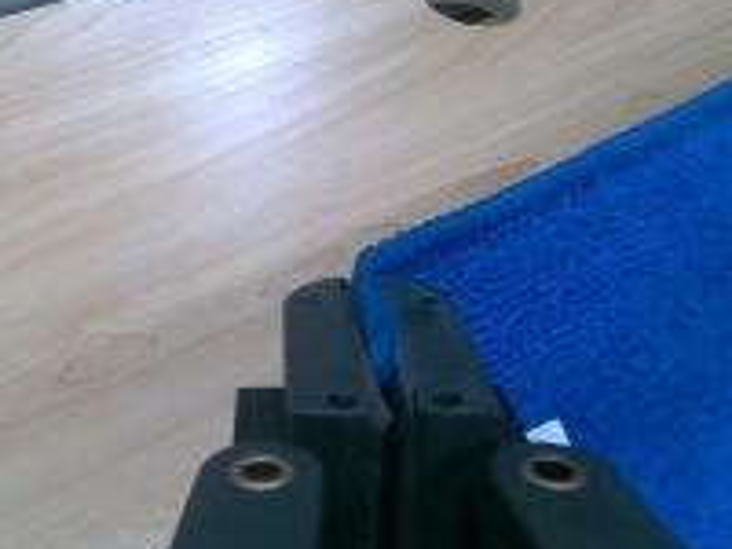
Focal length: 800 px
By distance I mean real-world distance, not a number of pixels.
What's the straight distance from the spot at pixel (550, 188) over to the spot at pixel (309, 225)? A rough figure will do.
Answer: Close to 139 millimeters.
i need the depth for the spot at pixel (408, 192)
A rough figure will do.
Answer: Maybe 303 millimeters.
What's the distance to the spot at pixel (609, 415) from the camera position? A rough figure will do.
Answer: Its depth is about 147 millimeters.
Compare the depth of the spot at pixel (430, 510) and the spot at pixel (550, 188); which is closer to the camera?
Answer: Should be the spot at pixel (430, 510).
